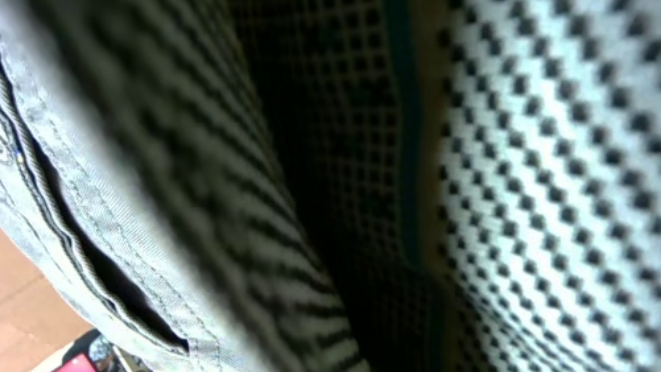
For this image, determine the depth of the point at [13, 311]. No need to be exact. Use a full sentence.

The camera is separated from the point at [13, 311] by 33 in.

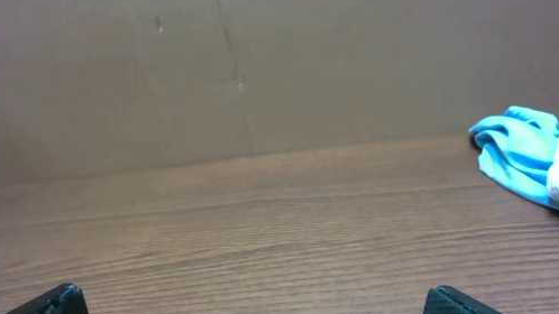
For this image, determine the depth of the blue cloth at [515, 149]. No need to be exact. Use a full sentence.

The camera is separated from the blue cloth at [515, 149] by 18 in.

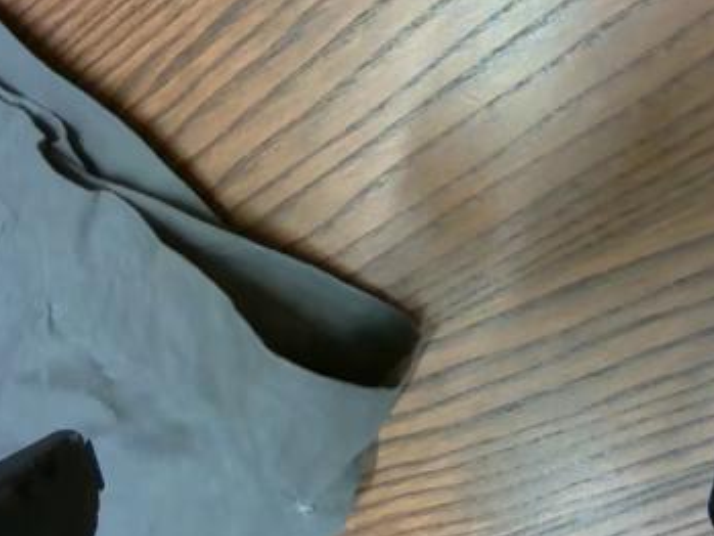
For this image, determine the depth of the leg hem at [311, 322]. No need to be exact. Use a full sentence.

The camera is separated from the leg hem at [311, 322] by 9 in.

